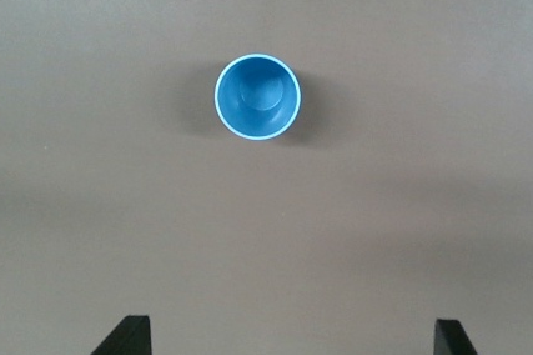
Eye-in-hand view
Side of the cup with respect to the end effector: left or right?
Left

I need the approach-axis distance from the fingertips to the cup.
About 15.4 inches

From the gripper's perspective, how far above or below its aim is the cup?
Up by 3.3 inches

